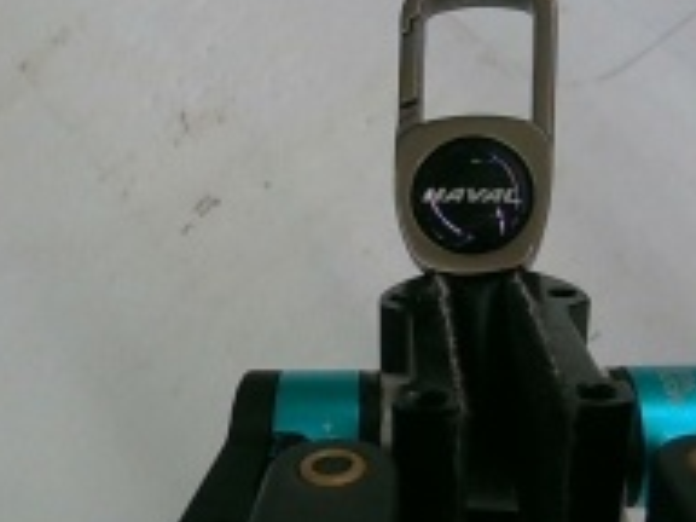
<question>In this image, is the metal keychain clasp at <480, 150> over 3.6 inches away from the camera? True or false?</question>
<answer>True.</answer>
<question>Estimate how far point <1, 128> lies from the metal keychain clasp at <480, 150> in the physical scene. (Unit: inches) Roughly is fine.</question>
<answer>9</answer>
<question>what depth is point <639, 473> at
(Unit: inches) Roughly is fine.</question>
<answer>3</answer>
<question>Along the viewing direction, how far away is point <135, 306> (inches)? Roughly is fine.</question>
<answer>10</answer>
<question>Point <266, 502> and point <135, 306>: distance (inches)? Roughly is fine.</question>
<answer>8</answer>
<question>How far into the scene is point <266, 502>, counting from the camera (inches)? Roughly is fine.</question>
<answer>3</answer>
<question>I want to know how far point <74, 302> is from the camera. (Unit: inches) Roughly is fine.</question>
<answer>10</answer>
